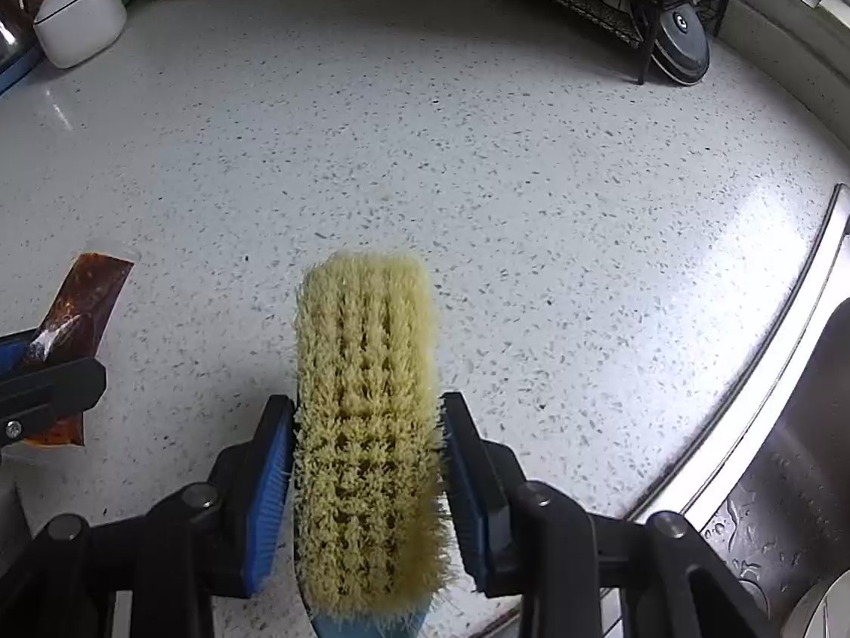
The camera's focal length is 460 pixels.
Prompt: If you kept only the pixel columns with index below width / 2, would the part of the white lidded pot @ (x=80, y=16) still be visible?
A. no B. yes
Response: B

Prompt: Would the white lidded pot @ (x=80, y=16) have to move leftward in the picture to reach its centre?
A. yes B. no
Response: B

